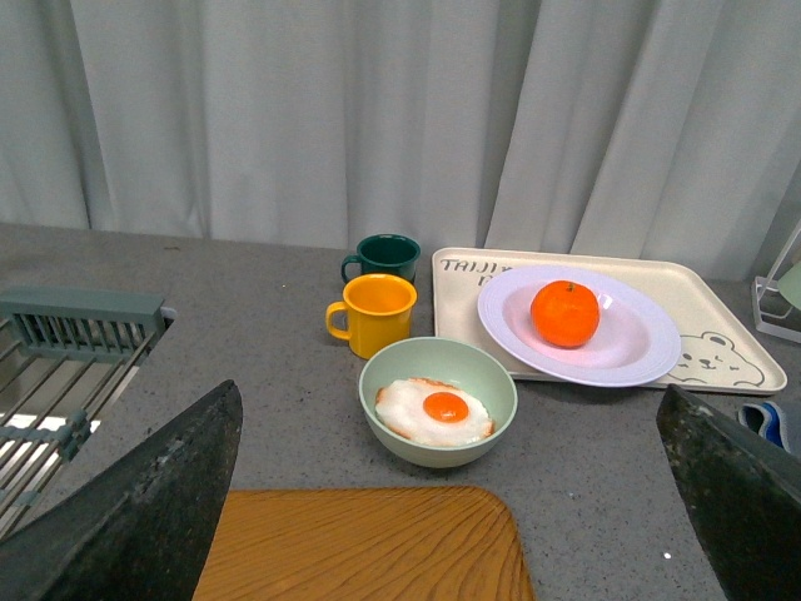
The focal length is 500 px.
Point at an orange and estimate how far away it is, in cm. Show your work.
Pixel: (566, 313)
Edges: (531, 314), (598, 314)
Apparent size = 598 - 531 = 67 px
Actual size ≈ 7.2 cm
Distance from the camera = focal length × actual size / apparent size = 500 × 7.2 / 67 = 53.7 cm
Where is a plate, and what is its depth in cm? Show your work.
Pixel: (632, 349)
Edges: (481, 293), (677, 358)
Apparent size = √((677 - 481)² + (358 - 293)²) = 206 px
Actual size ≈ 22.5 cm
Distance from the camera = focal length × actual size / apparent size = 500 × 22.5 / 206 = 54.6 cm
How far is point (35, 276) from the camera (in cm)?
65.5
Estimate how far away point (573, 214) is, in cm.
70.8
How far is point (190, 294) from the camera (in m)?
0.628
